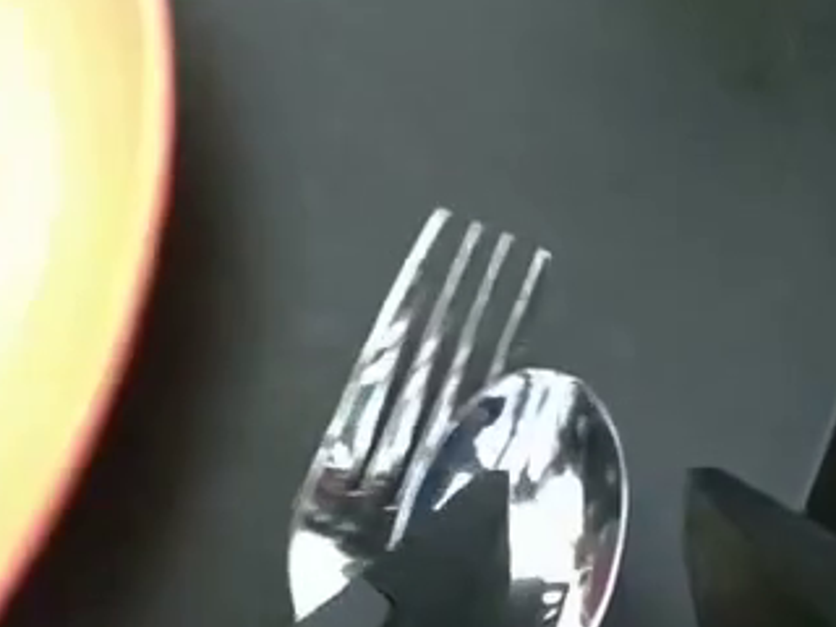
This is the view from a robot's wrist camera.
Would the tool's pointing direction hit within 0.5 inches of the fork at x=445, y=299? Reply YES or NO.
NO.
What distance is the spoon at x=557, y=497 from the camera at in inches? Number only.
5.3
From where this photo was taken, how far away is the fork at x=445, y=299 in inches? Number only.
5.9
